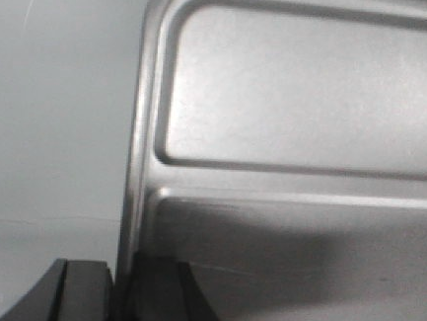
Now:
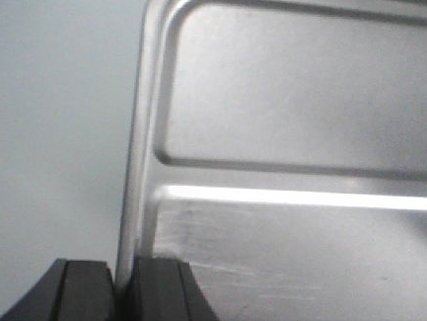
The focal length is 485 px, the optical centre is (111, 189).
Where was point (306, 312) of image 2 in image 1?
[309, 317]
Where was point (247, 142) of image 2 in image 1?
[248, 144]
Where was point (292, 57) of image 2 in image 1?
[295, 57]
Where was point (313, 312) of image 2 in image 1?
[316, 317]
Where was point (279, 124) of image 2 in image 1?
[282, 126]
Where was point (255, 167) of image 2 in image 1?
[257, 169]
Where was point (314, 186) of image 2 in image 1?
[317, 188]
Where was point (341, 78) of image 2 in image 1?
[345, 78]
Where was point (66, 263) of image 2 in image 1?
on the gripper
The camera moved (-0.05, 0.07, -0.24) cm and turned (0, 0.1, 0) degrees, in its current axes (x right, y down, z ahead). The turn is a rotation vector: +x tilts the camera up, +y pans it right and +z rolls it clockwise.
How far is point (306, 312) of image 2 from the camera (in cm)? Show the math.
Match in image 1: (309, 317)
Lens distortion: small
Without the rotation = (309, 317) rotated by (0, -0.1, 0) degrees = (308, 317)
Parallax in y = 317 − 312 = 5 px, too small to triangulate
Depth ≈ 14.0 cm
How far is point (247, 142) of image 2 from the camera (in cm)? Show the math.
Match in image 1: (248, 144)
Lens distortion: small
Without the rotation = (248, 144) rotated by (0, -0.1, 0) degrees = (247, 144)
Parallax in y = 144 − 142 = 2 px, too small to triangulate
Depth ≈ 12.6 cm
